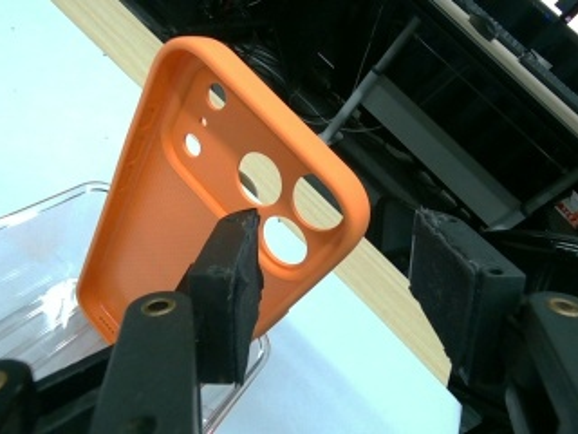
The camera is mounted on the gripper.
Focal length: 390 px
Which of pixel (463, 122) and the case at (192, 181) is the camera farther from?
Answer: pixel (463, 122)
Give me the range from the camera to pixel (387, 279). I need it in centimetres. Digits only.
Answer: 36.4
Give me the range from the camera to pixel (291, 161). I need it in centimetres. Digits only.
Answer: 10.8
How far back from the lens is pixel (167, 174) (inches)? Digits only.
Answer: 5.3
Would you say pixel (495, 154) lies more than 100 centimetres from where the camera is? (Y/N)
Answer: Y
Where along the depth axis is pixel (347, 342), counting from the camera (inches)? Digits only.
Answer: 10.9
